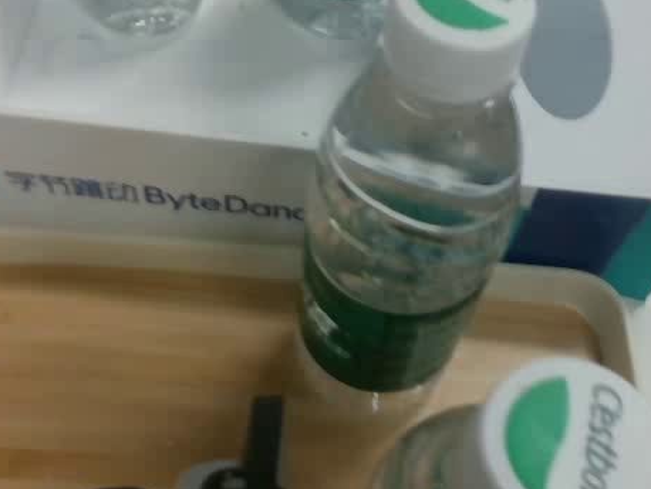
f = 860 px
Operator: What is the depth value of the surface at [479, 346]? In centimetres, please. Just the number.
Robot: 34.6
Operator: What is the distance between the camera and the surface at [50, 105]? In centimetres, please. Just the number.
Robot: 39.6
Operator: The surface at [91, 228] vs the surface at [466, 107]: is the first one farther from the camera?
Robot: Yes
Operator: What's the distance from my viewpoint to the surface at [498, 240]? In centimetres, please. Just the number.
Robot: 24.0
